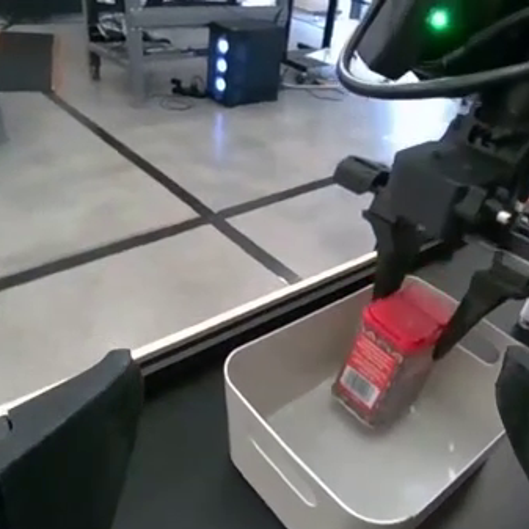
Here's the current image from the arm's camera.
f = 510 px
Is the breadth of the red spice box smaller than 0.038 metres?
1. Yes
2. No
2
Tell me how long the red spice box is, end to end.
1. 0.08 metres
2. 0.11 metres
2
